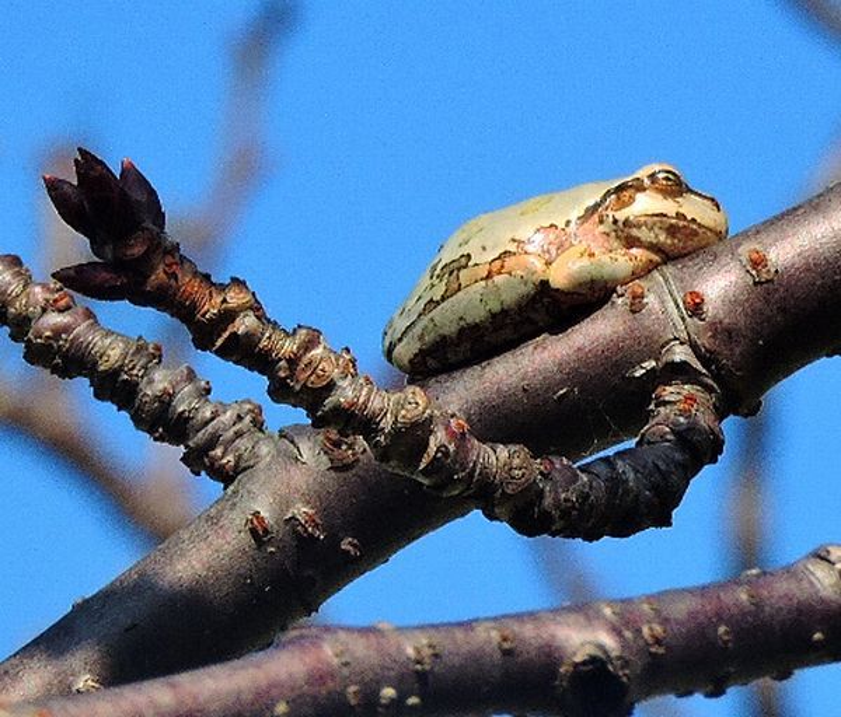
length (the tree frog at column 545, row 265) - 1.3 in
